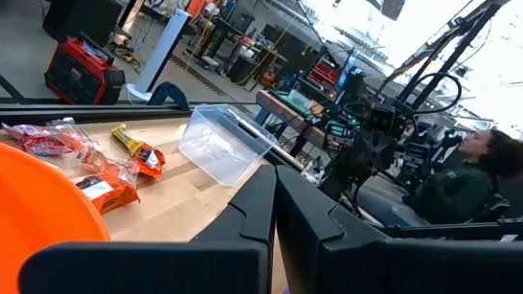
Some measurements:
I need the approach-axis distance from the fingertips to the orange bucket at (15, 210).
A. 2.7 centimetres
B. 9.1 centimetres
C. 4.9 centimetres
C. 4.9 centimetres
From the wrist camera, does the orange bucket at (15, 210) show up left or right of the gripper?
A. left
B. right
A. left
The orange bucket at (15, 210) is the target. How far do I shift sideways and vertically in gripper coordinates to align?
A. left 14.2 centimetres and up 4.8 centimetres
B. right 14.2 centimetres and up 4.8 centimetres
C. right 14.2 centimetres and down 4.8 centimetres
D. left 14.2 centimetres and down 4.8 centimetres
D. left 14.2 centimetres and down 4.8 centimetres
